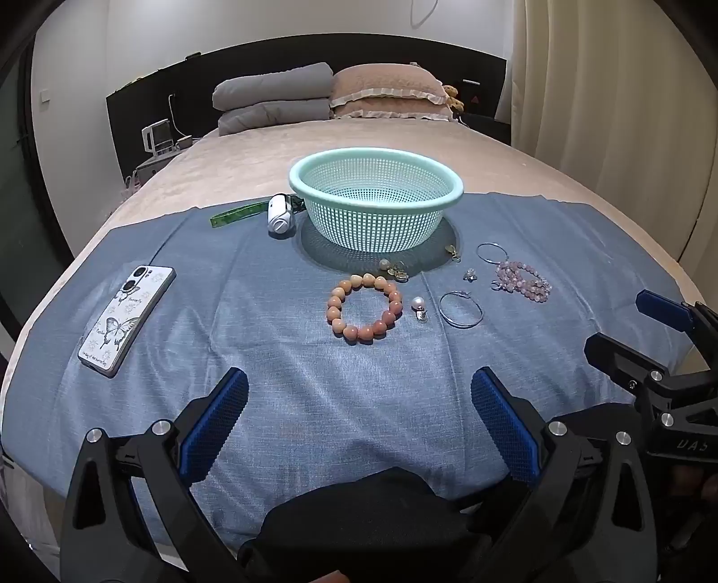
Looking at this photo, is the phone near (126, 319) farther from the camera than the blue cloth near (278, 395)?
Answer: Yes.
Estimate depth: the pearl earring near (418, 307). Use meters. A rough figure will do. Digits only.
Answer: 0.24
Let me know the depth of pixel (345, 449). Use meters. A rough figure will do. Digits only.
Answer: 0.17
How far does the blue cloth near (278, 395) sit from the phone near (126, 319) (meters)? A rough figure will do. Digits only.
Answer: 0.21
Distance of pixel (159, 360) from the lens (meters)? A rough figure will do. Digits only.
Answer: 0.20
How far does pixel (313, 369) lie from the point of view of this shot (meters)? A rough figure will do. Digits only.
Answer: 0.21
